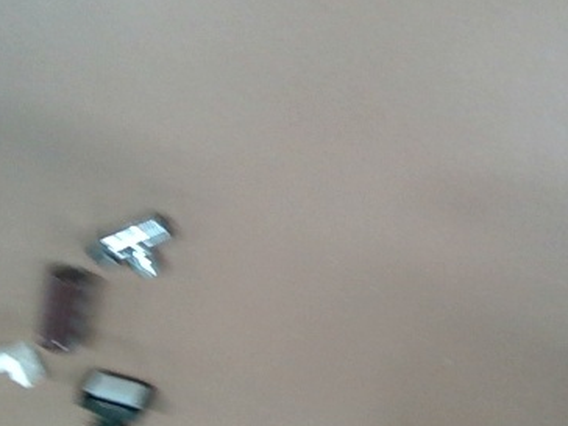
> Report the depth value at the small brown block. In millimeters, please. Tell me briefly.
I'd say 451 mm.
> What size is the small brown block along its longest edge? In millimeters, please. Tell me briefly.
Probably 66 mm.
